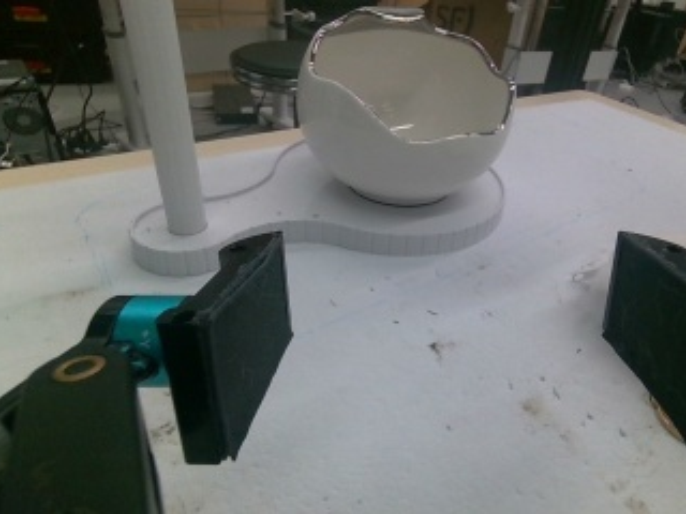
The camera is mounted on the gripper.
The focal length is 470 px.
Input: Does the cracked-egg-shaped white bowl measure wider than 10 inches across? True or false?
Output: False.
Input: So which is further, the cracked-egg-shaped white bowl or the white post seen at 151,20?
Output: The cracked-egg-shaped white bowl.
